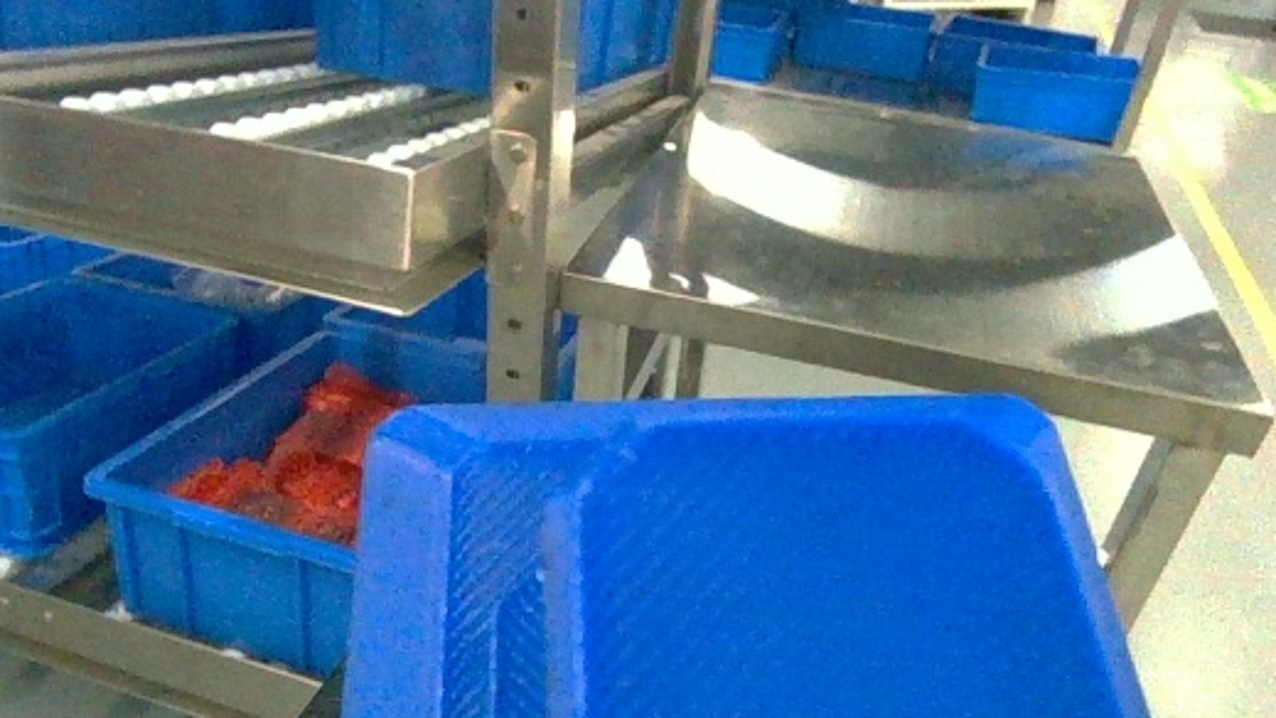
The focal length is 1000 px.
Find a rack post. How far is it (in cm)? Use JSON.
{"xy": [527, 94], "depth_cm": 73.1}
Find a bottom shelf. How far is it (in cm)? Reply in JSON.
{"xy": [43, 618], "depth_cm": 107.0}
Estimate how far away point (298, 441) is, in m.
1.28
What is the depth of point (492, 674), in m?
0.07
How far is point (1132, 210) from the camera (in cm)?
106.7
